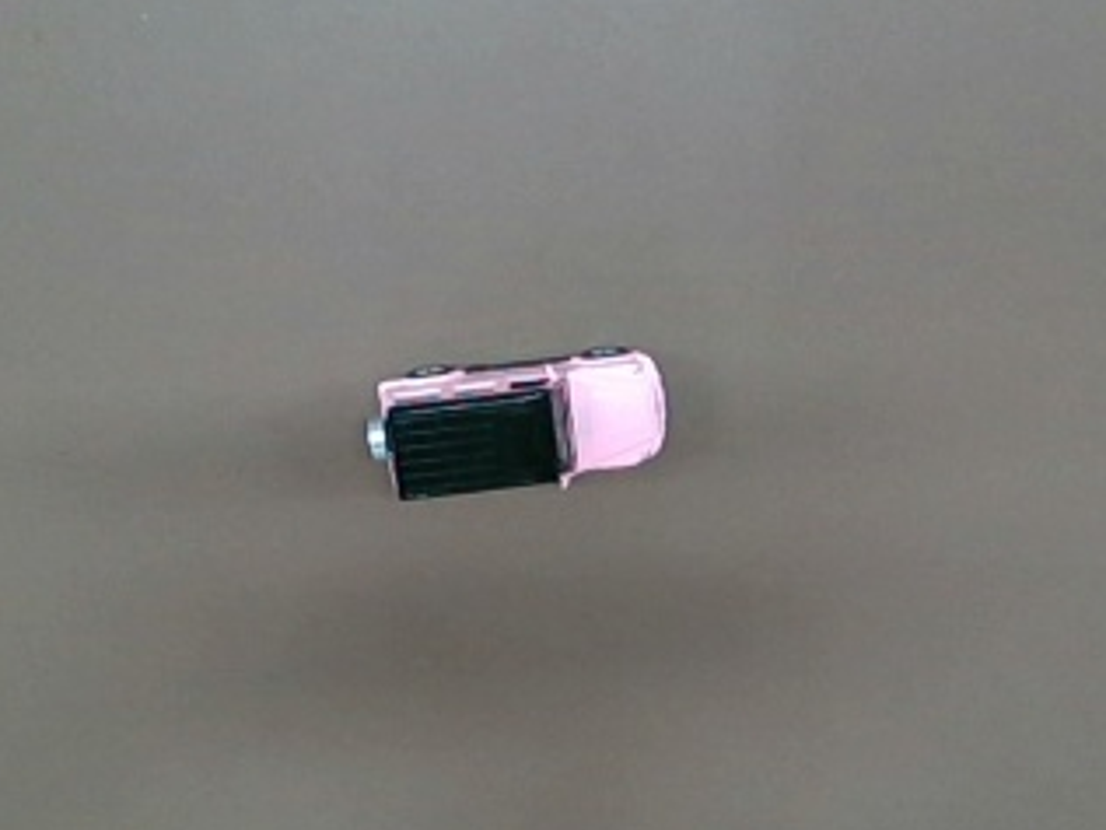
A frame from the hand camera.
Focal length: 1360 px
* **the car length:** 5 inches
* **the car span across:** 2 inches
